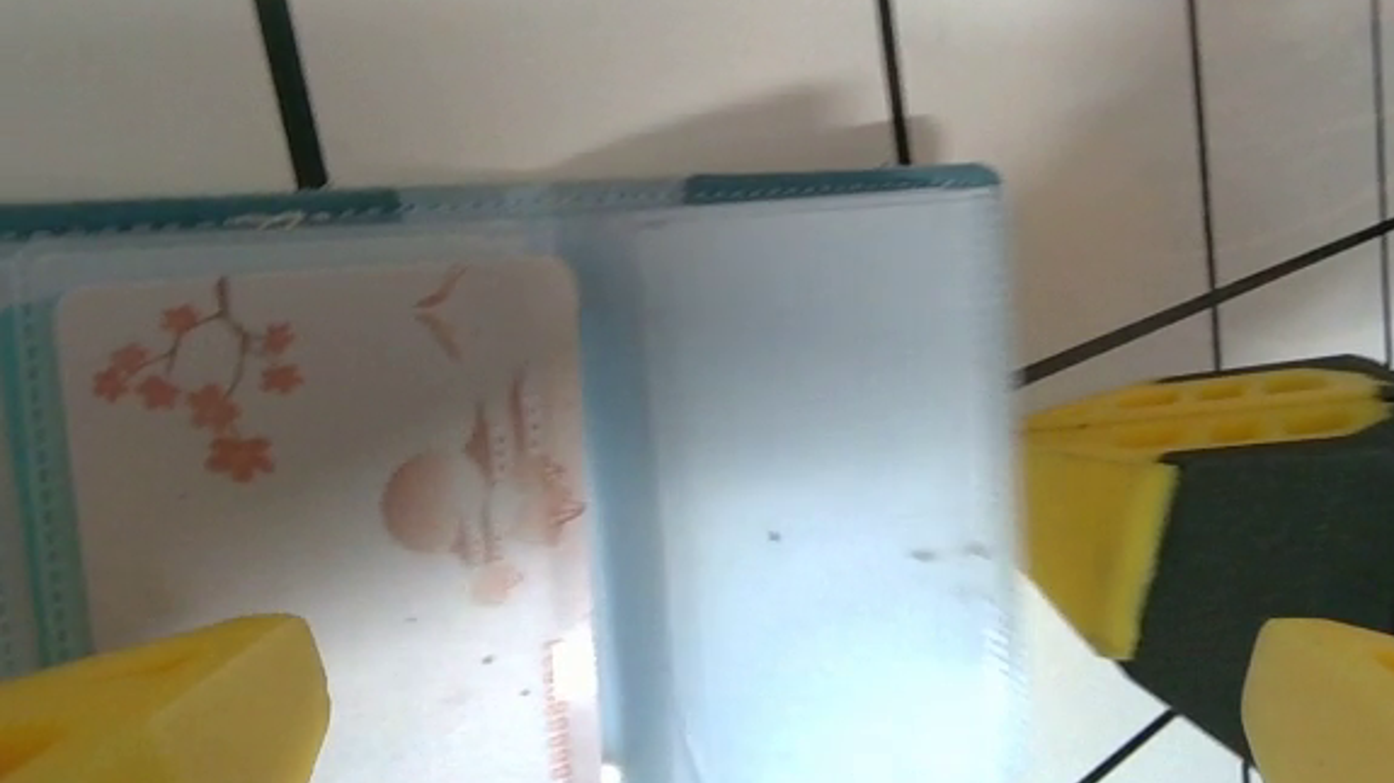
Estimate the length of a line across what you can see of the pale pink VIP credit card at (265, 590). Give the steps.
True size ≈ 5.6 cm
Opposite edges: (90, 601), (588, 570)
Size in the image = √((588 − 90)² + (601 − 570)²) = 499 px
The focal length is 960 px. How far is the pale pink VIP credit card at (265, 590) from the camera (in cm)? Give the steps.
Distance from the camera = focal length × true size ÷ size in the image = 960 × 5.6 ÷ 499 = 10.8 cm
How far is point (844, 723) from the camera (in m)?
0.158
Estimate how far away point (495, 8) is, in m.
0.130
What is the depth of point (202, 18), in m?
0.110
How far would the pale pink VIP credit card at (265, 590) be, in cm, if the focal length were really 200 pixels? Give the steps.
Distance from the camera = focal length × true size ÷ size in the image = 200 × 5.6 ÷ 499 = 2.2 cm
